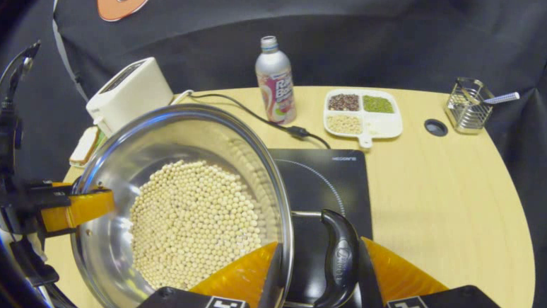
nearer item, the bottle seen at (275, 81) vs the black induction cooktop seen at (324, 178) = black induction cooktop
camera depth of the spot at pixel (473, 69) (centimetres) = 42.7
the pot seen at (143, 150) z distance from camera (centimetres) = 24.0
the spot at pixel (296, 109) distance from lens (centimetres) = 49.7
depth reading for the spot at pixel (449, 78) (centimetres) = 48.8
